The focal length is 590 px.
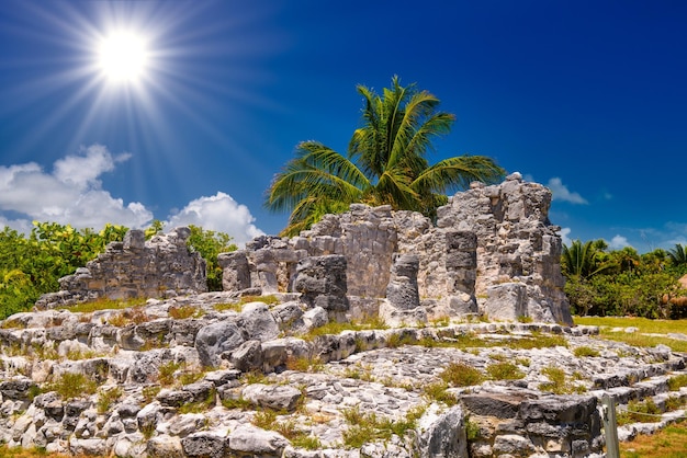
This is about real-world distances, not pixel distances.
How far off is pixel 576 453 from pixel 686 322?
66.8ft

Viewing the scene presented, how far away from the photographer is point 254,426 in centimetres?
610

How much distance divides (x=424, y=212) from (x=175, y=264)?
9.80m

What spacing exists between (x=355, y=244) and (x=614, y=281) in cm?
2041

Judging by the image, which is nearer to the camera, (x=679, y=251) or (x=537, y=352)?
(x=537, y=352)

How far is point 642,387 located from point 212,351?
637cm

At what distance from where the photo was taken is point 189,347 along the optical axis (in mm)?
8570

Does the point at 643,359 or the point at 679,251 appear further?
the point at 679,251

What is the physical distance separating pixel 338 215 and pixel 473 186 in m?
4.00

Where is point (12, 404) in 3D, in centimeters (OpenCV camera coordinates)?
(-496, 264, 887)

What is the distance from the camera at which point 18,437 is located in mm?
8305

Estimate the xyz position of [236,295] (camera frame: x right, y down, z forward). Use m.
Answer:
(-2.55, 1.58, 14.12)

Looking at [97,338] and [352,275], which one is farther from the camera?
[352,275]

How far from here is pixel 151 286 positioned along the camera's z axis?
53.7ft

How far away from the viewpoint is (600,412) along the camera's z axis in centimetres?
688

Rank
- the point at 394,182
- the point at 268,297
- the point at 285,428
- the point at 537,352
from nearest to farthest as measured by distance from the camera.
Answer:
the point at 285,428
the point at 537,352
the point at 268,297
the point at 394,182

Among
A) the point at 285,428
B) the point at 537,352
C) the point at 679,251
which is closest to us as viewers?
the point at 285,428

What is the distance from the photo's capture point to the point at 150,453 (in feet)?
20.7

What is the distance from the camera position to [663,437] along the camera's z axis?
7.63 meters

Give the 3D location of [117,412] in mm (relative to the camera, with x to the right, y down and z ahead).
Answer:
(-2735, 2229, 7180)

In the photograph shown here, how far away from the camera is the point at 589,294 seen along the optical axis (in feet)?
93.8

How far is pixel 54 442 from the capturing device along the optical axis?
775 cm

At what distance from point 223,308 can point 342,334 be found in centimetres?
372
